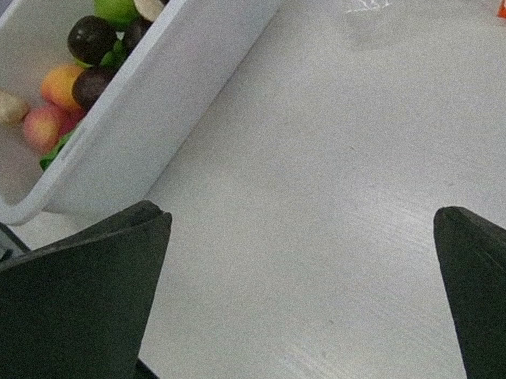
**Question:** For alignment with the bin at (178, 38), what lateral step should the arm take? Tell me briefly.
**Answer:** For the bin at (178, 38): 5.2 in to the left.

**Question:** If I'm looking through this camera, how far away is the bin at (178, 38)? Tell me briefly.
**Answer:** Roughly 19.1 in from the viewpoint.

